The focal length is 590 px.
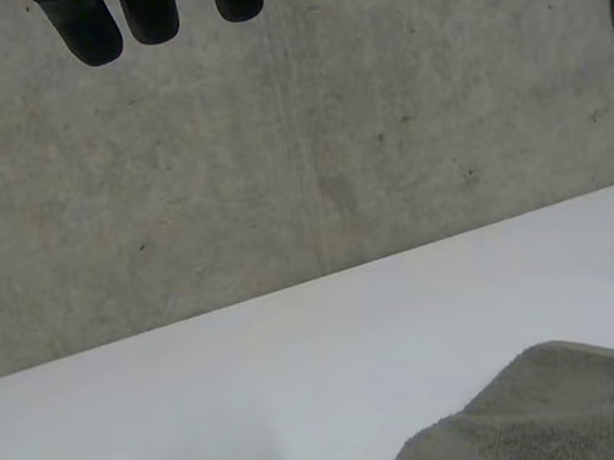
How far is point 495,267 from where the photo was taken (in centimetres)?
66.8

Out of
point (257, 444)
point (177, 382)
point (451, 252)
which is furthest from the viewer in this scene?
point (451, 252)

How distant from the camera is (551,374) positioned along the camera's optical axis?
40.4 centimetres

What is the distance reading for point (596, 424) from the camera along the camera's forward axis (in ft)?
1.085

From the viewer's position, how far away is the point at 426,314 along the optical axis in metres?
0.602

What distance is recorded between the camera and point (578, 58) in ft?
2.497

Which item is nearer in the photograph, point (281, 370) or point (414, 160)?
point (281, 370)

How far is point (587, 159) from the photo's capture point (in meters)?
0.803

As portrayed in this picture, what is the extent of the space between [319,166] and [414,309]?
210mm

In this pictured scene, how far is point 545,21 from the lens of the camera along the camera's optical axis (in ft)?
2.416

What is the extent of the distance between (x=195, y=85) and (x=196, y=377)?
12.29 inches

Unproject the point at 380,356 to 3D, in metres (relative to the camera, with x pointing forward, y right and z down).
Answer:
(0.546, 0.068, 0.116)

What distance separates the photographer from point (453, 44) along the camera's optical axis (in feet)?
2.342

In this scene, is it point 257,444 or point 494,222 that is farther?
point 494,222

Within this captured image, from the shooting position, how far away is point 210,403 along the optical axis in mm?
535

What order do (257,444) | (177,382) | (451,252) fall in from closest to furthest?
(257,444) < (177,382) < (451,252)

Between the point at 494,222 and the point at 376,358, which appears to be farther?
the point at 494,222

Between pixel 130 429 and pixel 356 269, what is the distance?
0.334 m

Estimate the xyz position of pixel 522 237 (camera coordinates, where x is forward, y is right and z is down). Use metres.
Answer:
(0.731, 0.270, 0.009)

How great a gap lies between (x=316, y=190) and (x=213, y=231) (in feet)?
0.431

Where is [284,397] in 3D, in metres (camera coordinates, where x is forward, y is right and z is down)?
(0.519, -0.019, 0.145)

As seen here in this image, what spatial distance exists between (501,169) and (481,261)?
0.504ft

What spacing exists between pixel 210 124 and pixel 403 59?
0.244 meters
